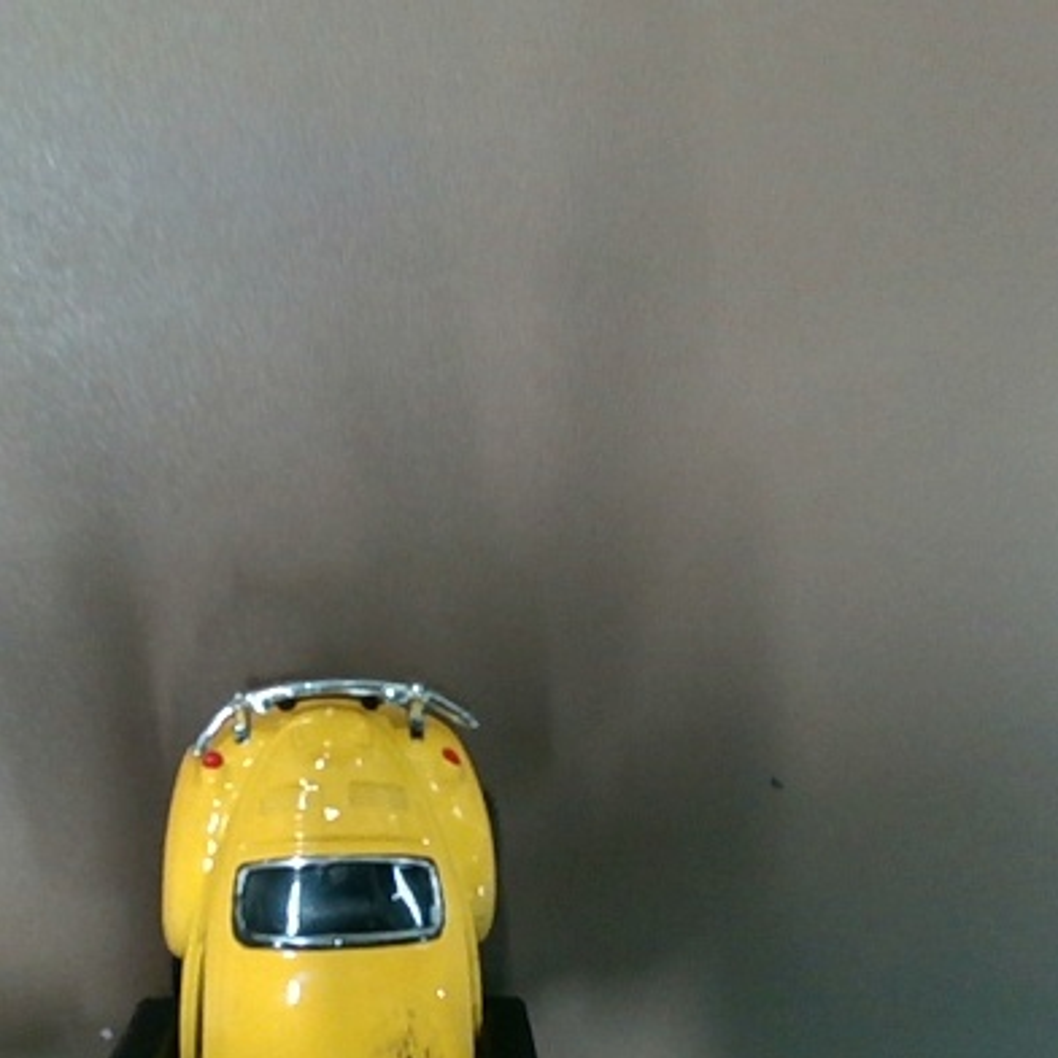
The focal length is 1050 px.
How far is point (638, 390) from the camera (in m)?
0.162
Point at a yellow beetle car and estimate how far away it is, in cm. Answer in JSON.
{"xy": [327, 843], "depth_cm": 12.9}
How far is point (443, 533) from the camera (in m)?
0.160
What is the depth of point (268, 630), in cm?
15.7
